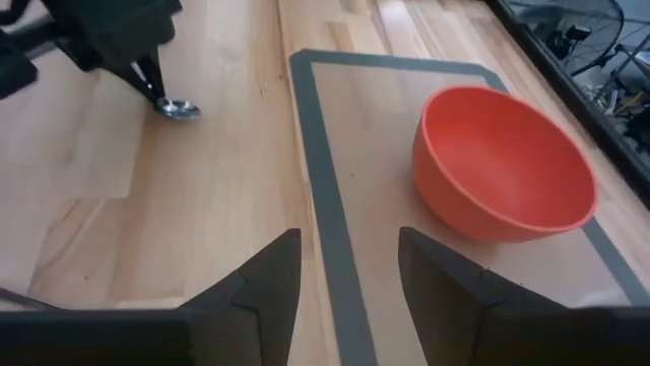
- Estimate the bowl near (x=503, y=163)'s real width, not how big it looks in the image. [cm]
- ~14.6 centimeters
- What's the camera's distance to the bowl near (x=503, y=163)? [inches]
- ~12.8 inches
